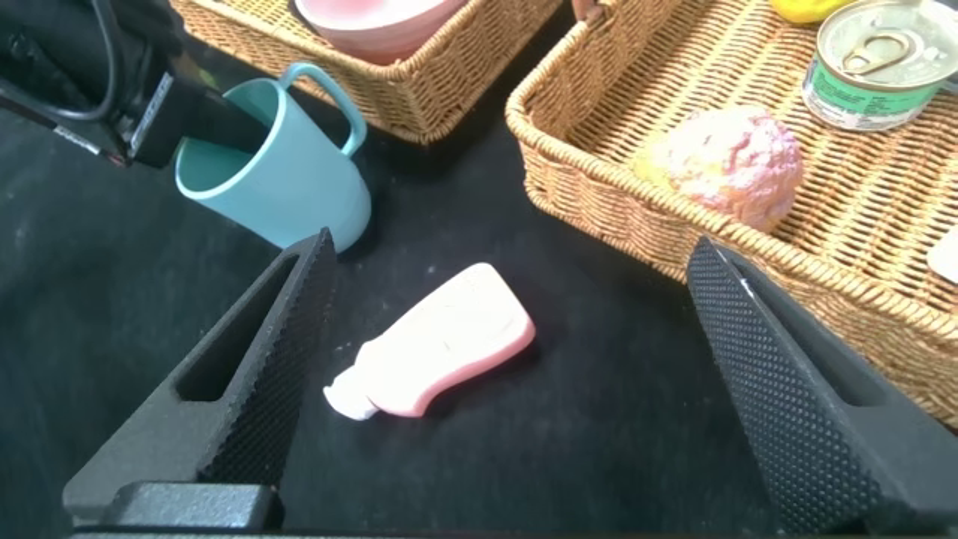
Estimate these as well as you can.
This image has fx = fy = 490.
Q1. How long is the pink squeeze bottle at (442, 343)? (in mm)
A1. around 113mm

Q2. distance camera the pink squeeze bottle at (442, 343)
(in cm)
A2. 25.5cm.

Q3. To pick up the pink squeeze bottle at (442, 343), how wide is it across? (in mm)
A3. It's about 46mm across.

